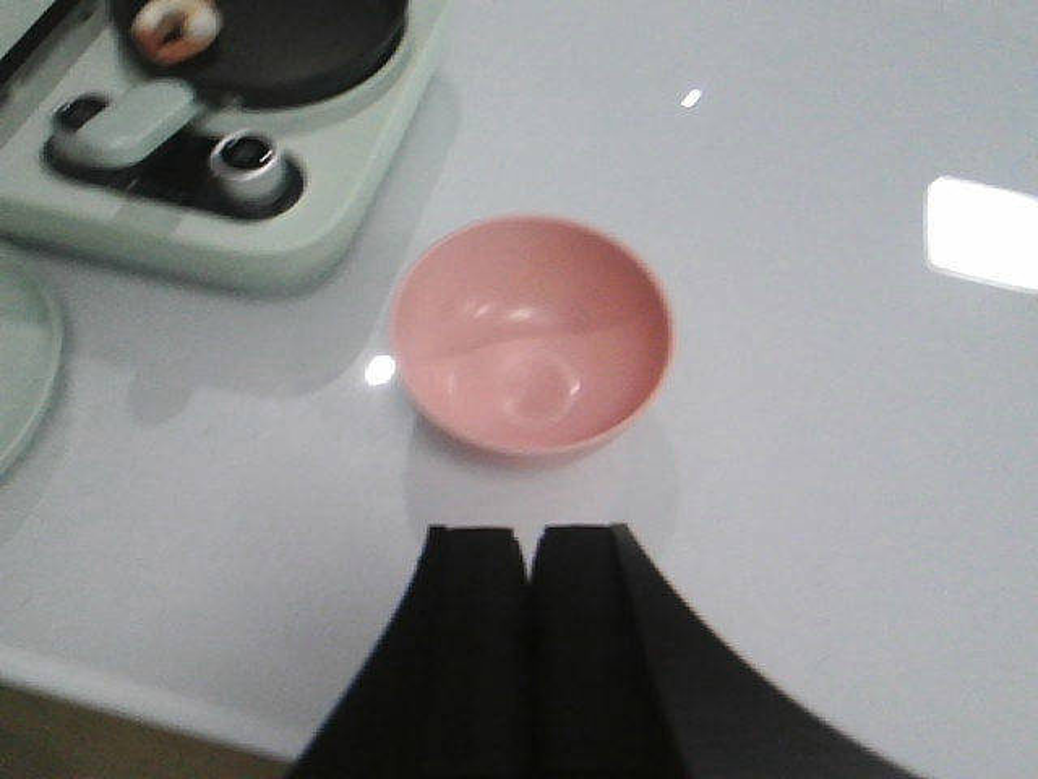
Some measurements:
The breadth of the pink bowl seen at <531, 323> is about 132 mm.
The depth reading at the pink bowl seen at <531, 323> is 426 mm.
